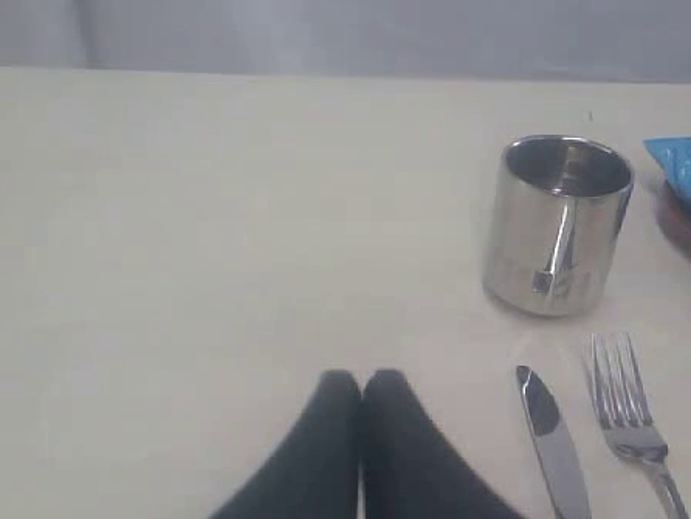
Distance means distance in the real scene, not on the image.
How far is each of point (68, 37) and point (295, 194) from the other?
19.79 inches

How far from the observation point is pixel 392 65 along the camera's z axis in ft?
2.711

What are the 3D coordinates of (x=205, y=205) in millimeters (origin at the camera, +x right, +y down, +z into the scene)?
(-89, -34, 484)

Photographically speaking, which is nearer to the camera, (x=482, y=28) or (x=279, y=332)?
(x=279, y=332)

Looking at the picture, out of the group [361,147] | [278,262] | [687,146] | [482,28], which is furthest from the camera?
[482,28]

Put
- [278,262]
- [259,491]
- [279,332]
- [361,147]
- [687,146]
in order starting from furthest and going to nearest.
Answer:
1. [361,147]
2. [687,146]
3. [278,262]
4. [279,332]
5. [259,491]

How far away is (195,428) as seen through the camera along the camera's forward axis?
0.338 meters

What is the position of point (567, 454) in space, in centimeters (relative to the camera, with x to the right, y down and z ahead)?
(9.6, 8.4, 33.1)

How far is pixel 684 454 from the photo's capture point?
13.34 inches

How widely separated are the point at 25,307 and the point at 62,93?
0.263m

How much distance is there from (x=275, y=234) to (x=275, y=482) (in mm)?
383

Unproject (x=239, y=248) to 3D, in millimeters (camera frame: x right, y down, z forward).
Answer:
(-62, -6, 448)

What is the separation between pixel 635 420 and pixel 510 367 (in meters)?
0.062

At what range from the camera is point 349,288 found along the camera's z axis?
422 millimetres

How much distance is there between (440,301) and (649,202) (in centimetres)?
19.5

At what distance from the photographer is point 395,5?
2.589 ft

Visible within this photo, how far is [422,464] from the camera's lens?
8.4 centimetres

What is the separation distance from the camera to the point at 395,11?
2.599 ft

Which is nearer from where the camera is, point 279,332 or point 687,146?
point 279,332

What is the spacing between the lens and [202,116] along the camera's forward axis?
0.584 meters

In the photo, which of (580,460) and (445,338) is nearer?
(580,460)

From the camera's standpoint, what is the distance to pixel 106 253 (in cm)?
43.9

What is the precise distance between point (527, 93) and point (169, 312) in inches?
15.71
